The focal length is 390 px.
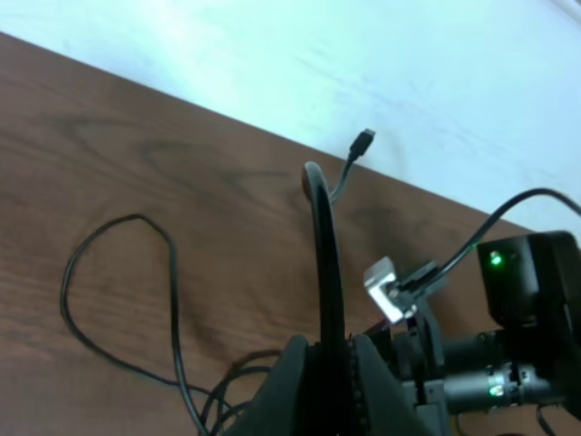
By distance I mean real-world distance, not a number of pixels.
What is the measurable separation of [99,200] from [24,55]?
0.206m

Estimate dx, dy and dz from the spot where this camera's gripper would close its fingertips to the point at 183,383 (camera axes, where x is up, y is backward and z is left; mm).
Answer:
(-137, -323, 119)

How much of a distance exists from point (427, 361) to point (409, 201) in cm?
45.8

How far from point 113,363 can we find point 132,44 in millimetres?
368

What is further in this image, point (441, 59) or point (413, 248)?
point (413, 248)

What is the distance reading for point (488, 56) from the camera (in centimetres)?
46.3

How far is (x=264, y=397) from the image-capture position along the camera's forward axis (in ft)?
0.213

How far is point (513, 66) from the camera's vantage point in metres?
0.471

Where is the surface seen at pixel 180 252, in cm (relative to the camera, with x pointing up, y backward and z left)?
(-4.1, -47.8, 12.7)

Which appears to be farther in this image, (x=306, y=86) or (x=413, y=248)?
(x=413, y=248)

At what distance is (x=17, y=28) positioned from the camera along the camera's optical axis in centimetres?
49.5

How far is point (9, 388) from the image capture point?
0.364 metres

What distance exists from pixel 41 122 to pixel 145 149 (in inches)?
4.35

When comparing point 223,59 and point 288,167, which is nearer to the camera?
point 223,59

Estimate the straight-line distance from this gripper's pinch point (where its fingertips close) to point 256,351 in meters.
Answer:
0.392

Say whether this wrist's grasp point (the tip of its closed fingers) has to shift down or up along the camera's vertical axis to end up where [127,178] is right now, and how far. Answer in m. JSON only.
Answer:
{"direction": "up", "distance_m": 0.081}

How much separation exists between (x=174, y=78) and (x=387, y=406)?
1.809 ft

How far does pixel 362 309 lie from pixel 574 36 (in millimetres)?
433

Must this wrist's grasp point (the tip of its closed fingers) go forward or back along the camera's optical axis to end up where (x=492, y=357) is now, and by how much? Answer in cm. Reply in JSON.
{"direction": "forward", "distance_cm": 17.8}

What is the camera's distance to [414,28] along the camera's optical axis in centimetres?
44.1

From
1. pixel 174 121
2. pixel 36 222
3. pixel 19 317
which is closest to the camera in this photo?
pixel 19 317

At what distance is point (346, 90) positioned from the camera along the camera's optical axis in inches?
20.93

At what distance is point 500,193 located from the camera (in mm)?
719

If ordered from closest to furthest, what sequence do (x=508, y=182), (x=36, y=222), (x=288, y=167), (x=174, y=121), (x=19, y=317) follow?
(x=19, y=317) → (x=36, y=222) → (x=174, y=121) → (x=288, y=167) → (x=508, y=182)

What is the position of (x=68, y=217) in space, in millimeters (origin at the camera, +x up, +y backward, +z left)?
(1, -443, 235)

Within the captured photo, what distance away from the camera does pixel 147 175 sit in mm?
502

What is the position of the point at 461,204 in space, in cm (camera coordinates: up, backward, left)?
(2.8, -76.0, -34.5)
